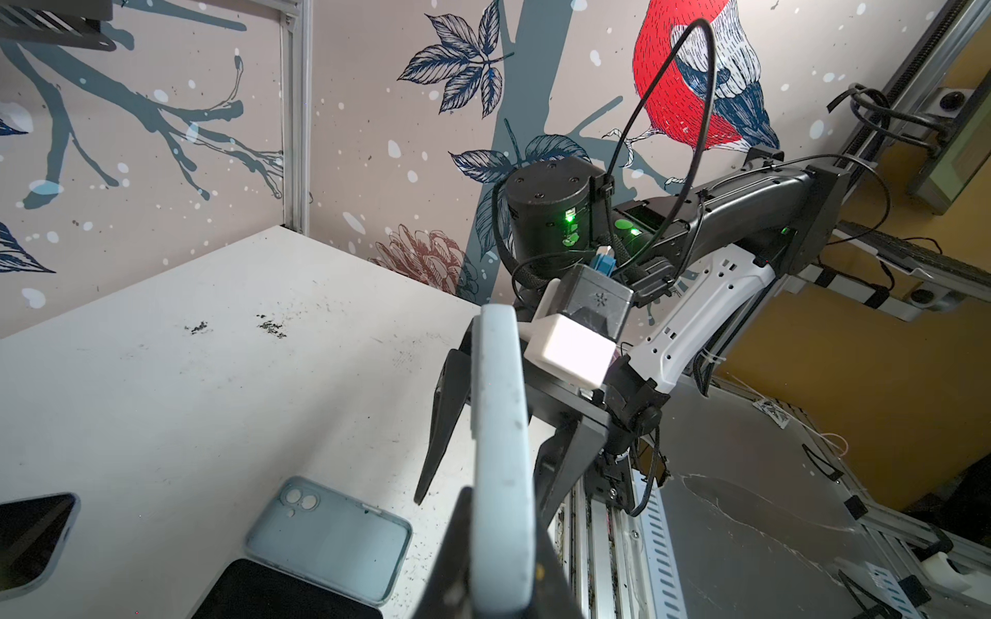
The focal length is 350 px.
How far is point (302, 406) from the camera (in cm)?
46.3
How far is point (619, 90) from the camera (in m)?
0.599
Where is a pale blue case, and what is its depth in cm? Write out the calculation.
Location: (338, 544)
Edge pixels: (262, 512), (400, 567)
Apparent size = √((400 − 262)² + (567 − 512)²) = 149 px
True size ≈ 15.0 cm
Distance from the camera = focal length × true size ÷ apparent size = 350 × 15.0 ÷ 149 = 35.2 cm
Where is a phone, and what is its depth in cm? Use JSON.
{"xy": [252, 591], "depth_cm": 30.2}
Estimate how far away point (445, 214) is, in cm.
77.5
